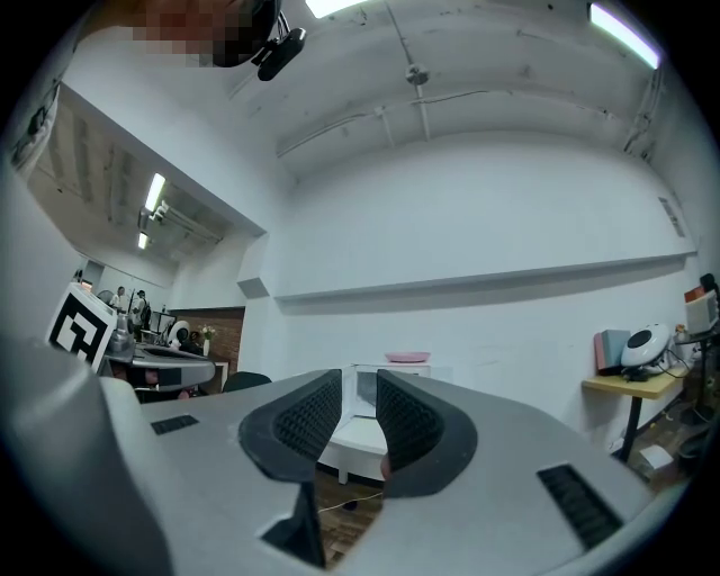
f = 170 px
How far does point (246, 311) lie from the point of view of this shot?
(a) 0.36 m (b) 3.29 m (c) 0.75 m (d) 1.57 m
(d) 1.57 m
Point (324, 433) vs point (453, 171): is the first one nearer the camera?
(a) Yes (b) No
(a) Yes
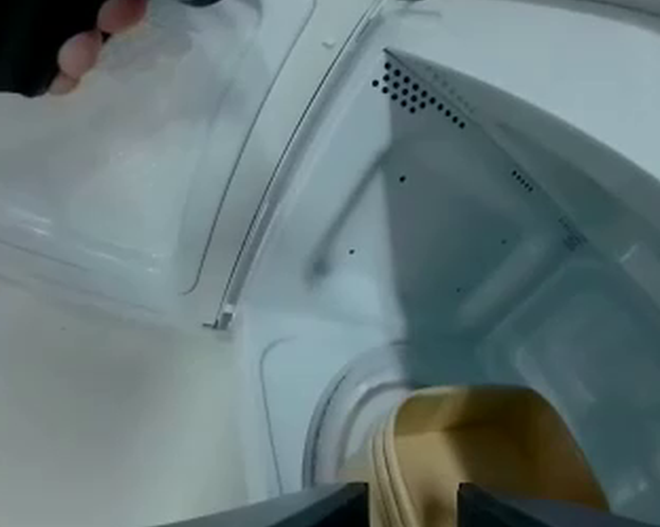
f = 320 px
How far does point (191, 233) lie from the point of view of this shot?
(a) 0.35 m (b) 0.20 m
(b) 0.20 m
Point (559, 246) vs point (159, 214): is the first one nearer the camera?
(a) No (b) Yes
(a) No
